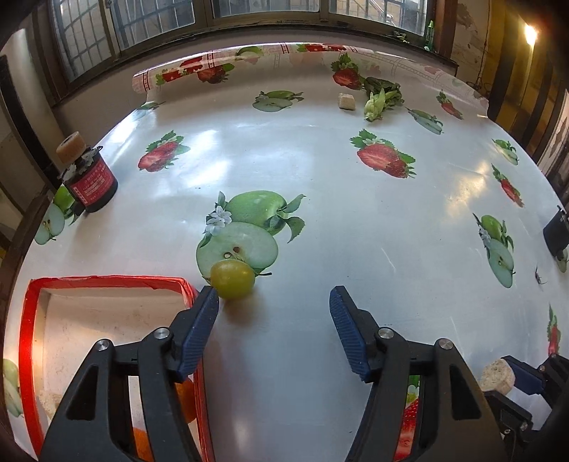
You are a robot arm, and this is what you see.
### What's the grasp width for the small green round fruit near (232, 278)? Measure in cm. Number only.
2.8

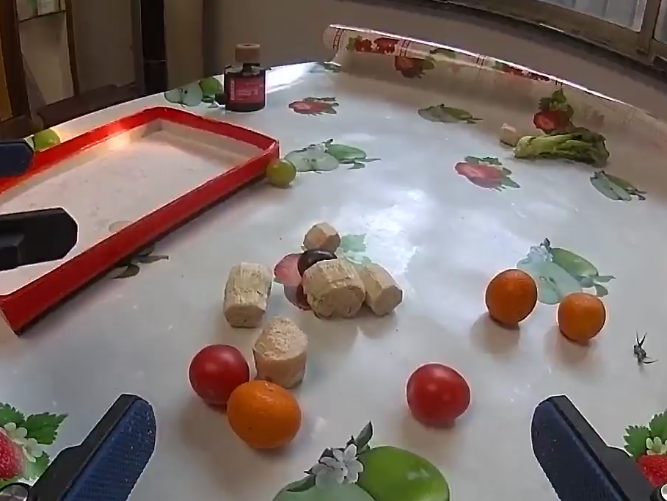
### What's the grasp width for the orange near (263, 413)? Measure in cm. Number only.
3.5

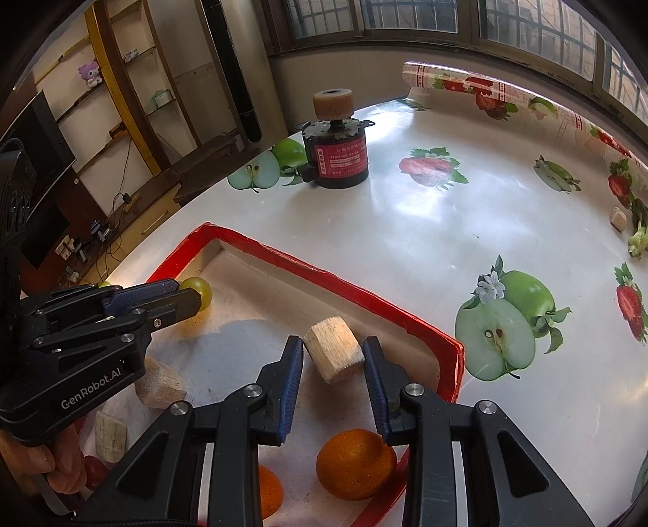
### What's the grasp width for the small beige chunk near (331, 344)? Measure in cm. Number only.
2.3

